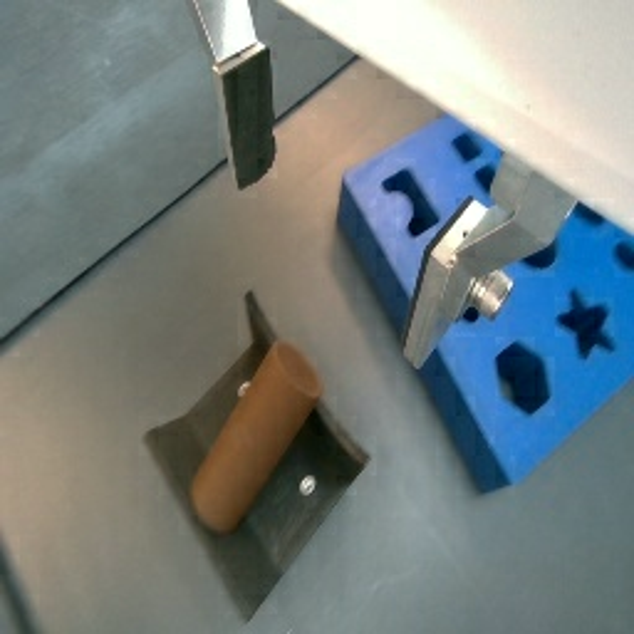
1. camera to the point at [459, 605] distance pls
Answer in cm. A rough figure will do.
28 cm
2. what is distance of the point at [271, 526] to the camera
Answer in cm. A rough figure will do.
29 cm
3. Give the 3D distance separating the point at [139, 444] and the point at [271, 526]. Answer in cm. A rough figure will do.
12 cm
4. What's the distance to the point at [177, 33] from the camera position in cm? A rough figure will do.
36 cm
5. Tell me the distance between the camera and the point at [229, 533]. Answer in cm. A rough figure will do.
27 cm
